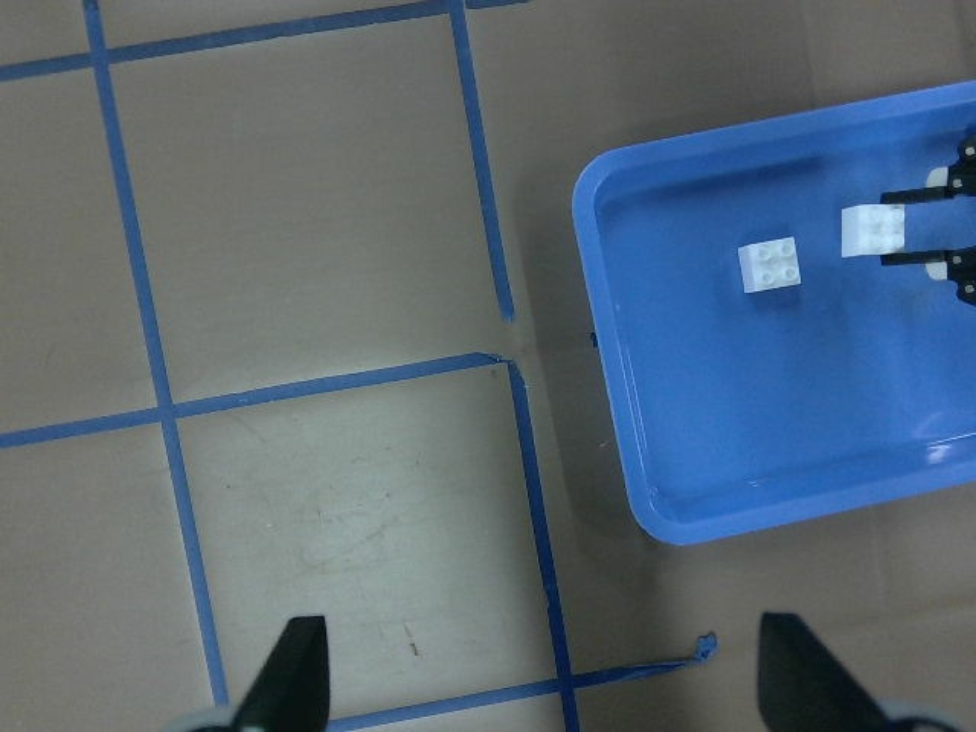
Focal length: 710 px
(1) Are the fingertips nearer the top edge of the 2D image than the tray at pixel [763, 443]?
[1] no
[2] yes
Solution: 1
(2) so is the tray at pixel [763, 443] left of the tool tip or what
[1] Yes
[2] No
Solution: 2
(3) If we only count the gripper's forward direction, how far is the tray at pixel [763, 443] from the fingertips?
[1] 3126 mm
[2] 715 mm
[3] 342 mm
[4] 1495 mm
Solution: 3
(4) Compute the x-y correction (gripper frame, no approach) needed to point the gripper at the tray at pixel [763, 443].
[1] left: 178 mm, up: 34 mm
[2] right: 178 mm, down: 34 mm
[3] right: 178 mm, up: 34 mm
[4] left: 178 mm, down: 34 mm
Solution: 2
